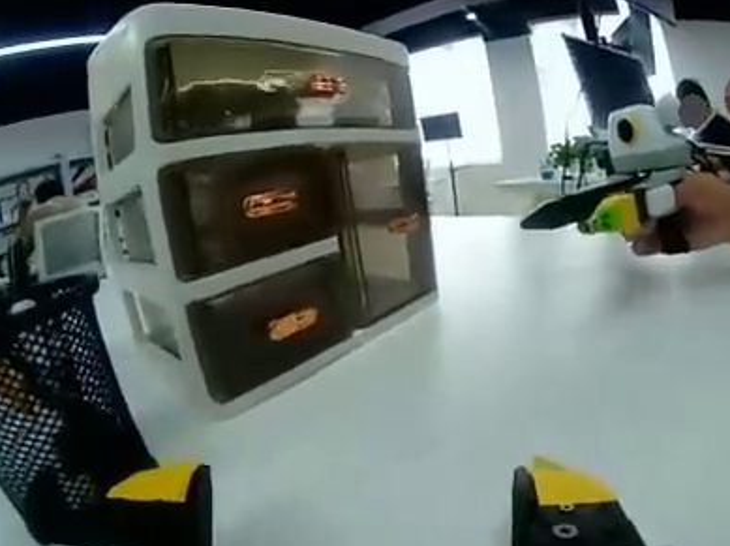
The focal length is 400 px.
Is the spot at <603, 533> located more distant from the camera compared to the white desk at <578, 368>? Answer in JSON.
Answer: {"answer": false}
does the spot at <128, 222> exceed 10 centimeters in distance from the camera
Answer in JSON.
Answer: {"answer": true}
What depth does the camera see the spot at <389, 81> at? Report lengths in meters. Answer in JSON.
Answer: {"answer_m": 0.288}
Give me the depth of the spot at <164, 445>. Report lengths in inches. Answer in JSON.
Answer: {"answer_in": 7.0}
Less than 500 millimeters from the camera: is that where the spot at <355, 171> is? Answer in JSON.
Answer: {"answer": true}
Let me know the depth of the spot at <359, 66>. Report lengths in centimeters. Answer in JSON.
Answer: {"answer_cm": 26.2}
